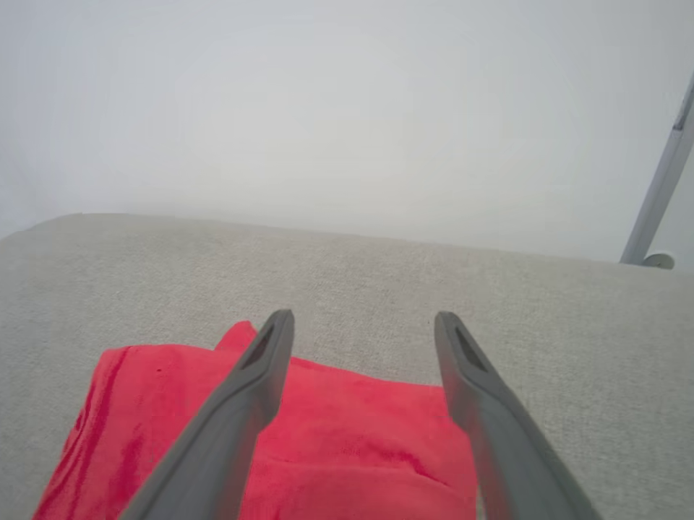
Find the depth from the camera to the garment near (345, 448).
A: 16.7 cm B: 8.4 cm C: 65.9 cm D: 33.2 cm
A

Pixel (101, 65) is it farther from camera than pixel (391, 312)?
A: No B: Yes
B

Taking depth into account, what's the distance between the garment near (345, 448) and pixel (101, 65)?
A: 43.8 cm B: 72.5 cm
B

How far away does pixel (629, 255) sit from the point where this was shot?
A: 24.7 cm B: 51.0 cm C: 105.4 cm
B

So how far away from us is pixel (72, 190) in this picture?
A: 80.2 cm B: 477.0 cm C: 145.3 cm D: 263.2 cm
A

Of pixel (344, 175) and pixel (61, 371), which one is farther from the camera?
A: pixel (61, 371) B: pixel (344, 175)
B

